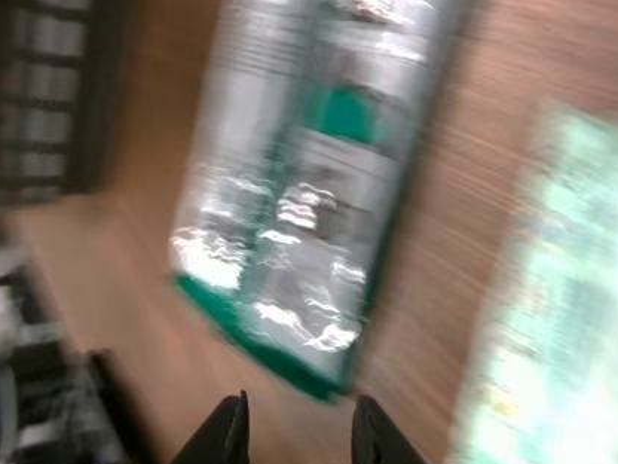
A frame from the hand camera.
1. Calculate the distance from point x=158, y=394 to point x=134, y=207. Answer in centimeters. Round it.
15cm
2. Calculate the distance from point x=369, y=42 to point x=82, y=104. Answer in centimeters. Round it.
30cm
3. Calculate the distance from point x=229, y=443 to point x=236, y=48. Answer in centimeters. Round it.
24cm
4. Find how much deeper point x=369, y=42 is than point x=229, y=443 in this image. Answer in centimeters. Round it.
13cm
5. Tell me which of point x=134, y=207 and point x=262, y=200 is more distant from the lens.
point x=134, y=207
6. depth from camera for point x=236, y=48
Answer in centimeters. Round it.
27cm
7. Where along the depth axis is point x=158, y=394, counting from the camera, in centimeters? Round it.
37cm
